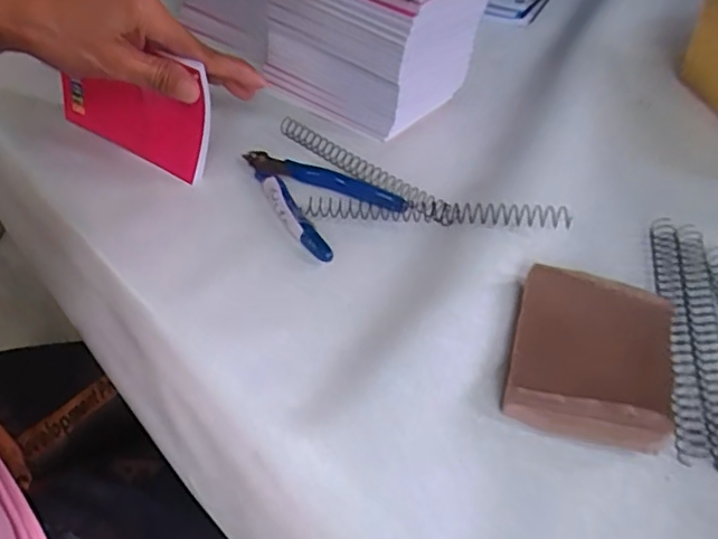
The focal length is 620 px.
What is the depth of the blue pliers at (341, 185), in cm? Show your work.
Opposite edges: (242, 154), (401, 212)
Real size across the view ≈ 10.6 cm
Size in pixels = √((401 - 242)² + (212 - 154)²) = 169 px
Distance from the camera = focal length · real size / size in pixels = 620 · 10.6 / 169 = 38.9 cm
